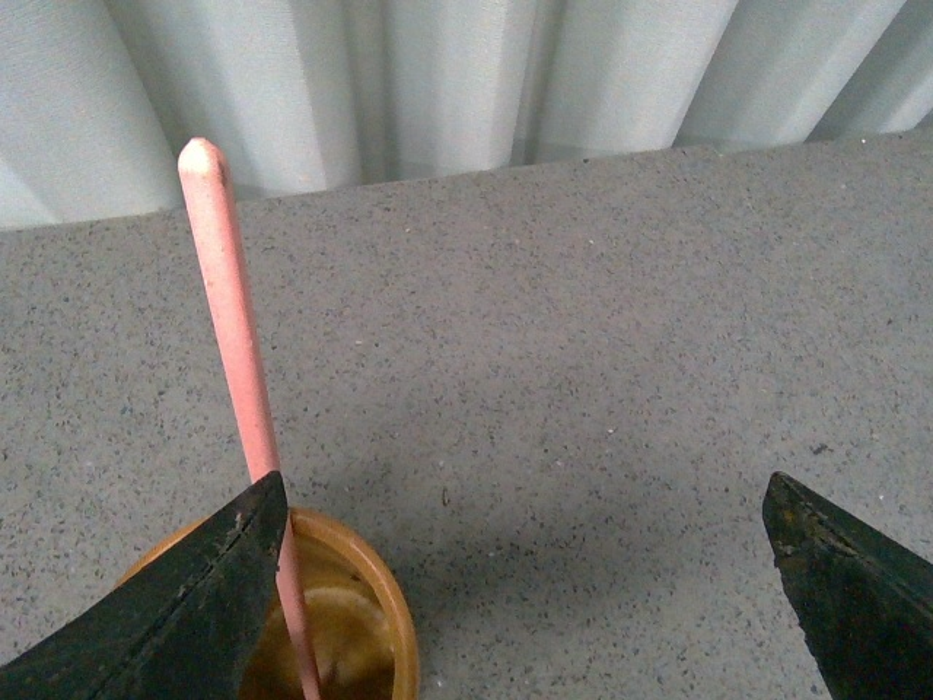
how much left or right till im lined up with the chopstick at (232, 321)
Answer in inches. 2.1 inches to the left.
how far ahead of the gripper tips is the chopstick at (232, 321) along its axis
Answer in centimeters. 2.4 centimeters.
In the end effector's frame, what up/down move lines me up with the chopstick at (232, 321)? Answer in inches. 0.8 inches up.
